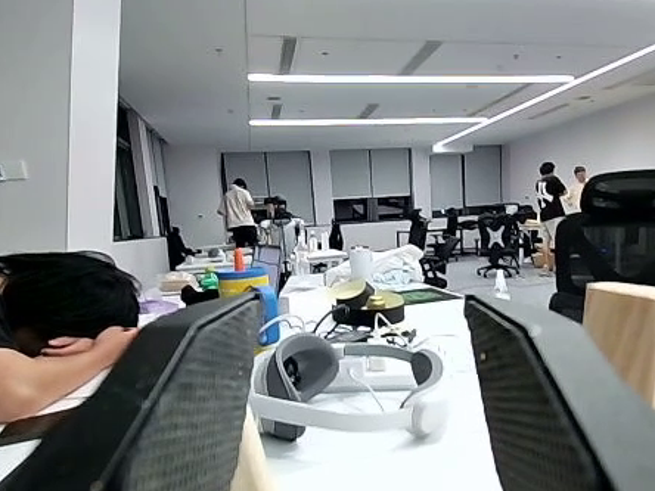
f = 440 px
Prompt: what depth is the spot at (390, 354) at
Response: 678 mm

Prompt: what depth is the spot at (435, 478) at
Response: 442 mm

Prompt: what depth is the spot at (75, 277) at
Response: 1025 mm

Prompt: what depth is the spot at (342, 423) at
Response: 499 mm

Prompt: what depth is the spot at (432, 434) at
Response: 536 mm

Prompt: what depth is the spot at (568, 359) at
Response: 63 mm

